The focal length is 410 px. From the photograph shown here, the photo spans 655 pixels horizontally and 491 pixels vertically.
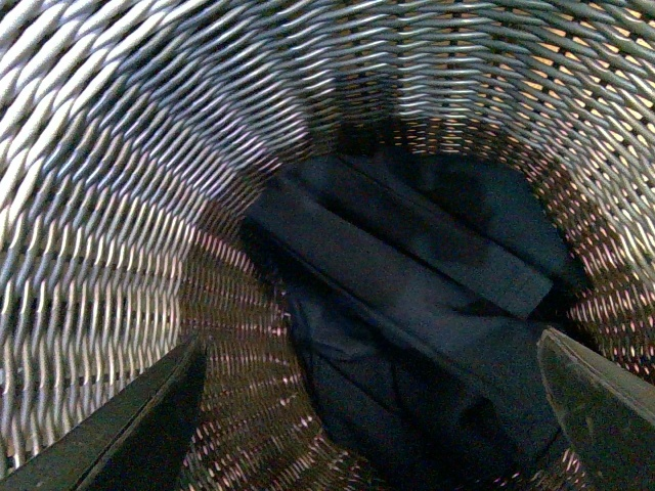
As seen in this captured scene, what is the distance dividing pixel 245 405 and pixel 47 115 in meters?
0.289

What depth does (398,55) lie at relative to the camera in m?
0.263

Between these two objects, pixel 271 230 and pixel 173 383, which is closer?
pixel 173 383

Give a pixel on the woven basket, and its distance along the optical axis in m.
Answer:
(114, 205), 0.260 m

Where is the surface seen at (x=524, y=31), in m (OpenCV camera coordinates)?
(0.110, -0.123, 0.226)

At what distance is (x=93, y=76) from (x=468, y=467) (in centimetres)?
39.2

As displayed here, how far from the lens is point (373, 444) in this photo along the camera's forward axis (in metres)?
0.392

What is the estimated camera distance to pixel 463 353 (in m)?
0.318

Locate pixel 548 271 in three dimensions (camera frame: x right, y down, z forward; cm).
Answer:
(16.4, 1.6, 30.2)

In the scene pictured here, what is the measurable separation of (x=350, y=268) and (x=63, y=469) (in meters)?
0.293

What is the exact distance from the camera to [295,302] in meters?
0.405

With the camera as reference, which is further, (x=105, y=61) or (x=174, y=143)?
(x=174, y=143)

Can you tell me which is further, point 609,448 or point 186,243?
point 186,243

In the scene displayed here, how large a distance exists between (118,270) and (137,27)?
152 mm

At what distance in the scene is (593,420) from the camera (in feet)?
0.263

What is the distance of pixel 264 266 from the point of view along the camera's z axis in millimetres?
435

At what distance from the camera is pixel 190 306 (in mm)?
349

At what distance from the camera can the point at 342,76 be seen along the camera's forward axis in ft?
0.918
